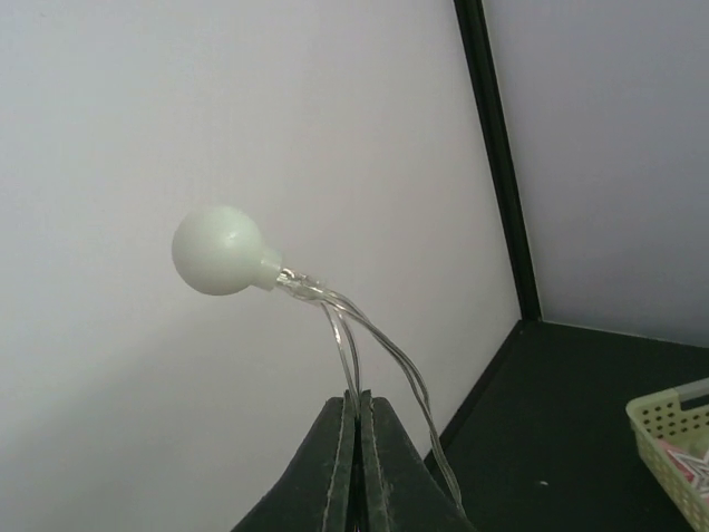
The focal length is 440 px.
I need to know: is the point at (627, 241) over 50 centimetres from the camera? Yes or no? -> Yes
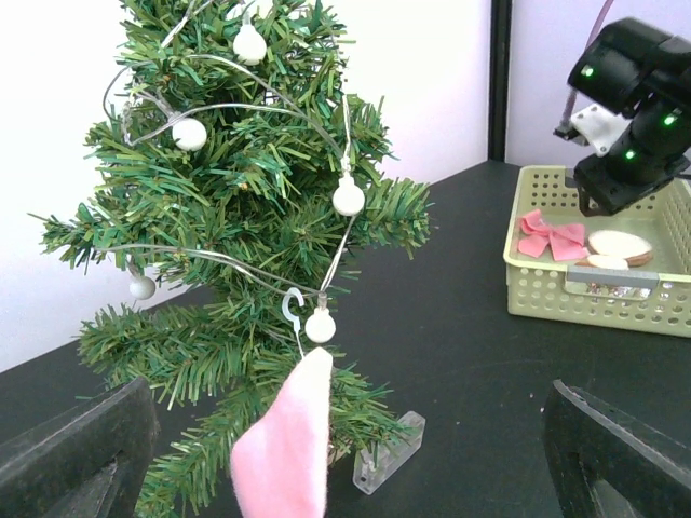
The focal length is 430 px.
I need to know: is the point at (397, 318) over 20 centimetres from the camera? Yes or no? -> Yes
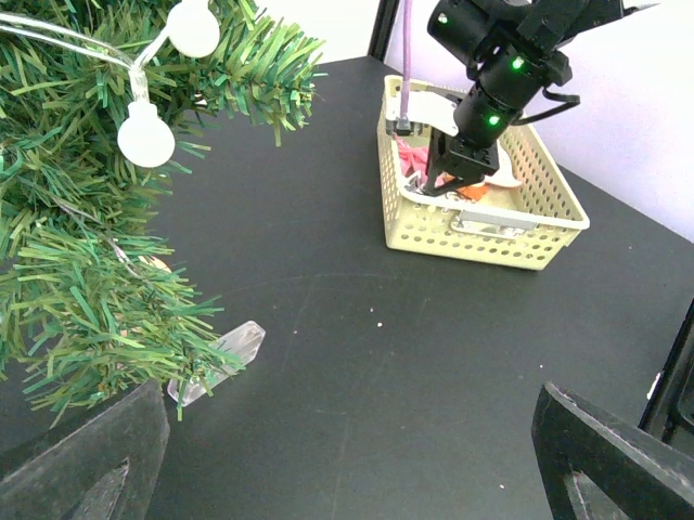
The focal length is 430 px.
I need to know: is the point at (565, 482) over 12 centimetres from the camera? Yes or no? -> No
